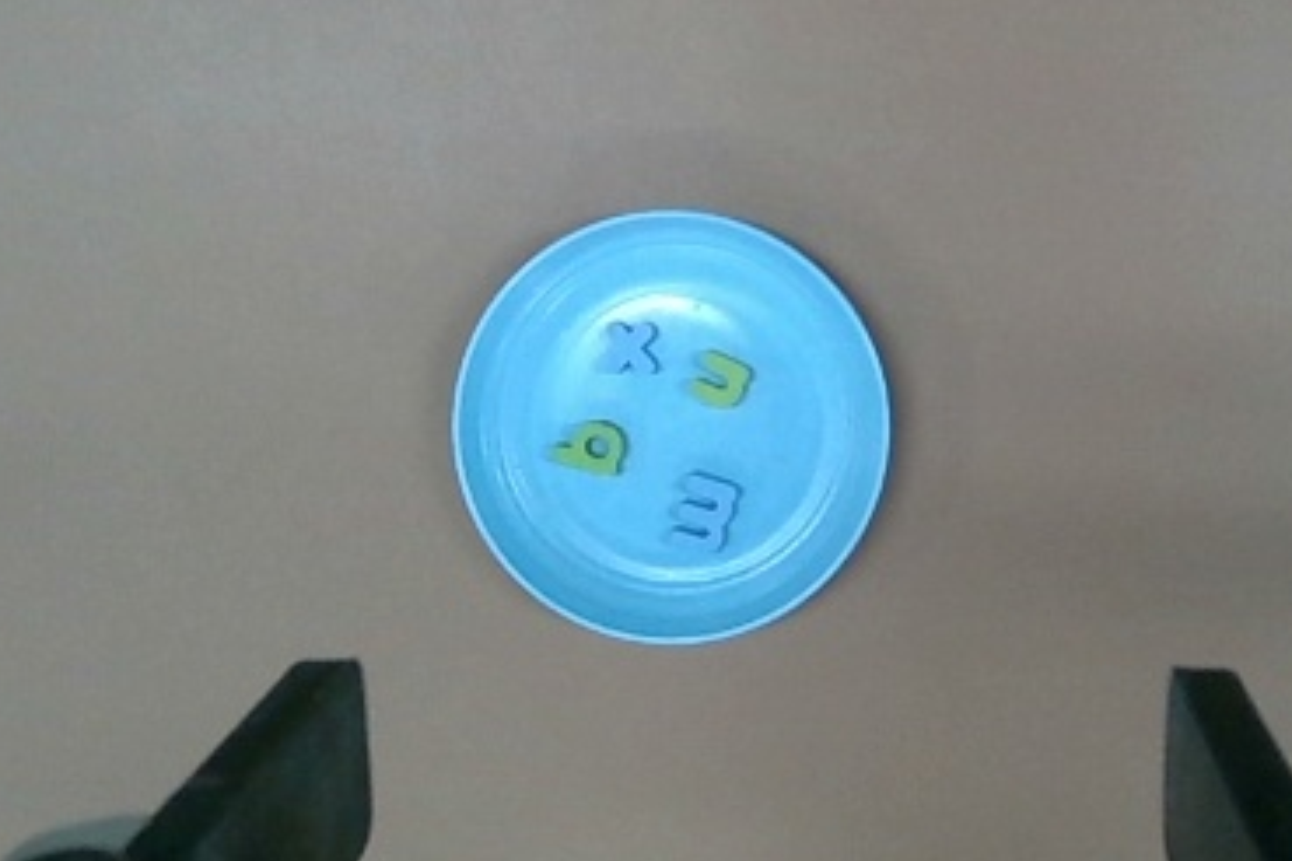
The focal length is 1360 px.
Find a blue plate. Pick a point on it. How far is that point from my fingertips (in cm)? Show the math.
Where the fingertips would meet: pixel (766, 745), depth ≈ 16.4 cm
Blue plate: pixel (674, 390), depth ≈ 64.0 cm
Ahead = object depth - fingertip depth = 64.0 - 16.4 = 47.6 cm
Right of the fingertips ≈ -7.3 cm
Down from the fingertips ≈ 1.2 cm
Total distance = sqrt(ahead^2 + right^2 + down^2) = sqrt(47.6^2 + (-7.3)^2 + 1.2^2) = 48.2 cm
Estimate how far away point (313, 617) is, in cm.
64.4
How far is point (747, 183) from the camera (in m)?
0.644
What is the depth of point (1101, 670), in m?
0.650
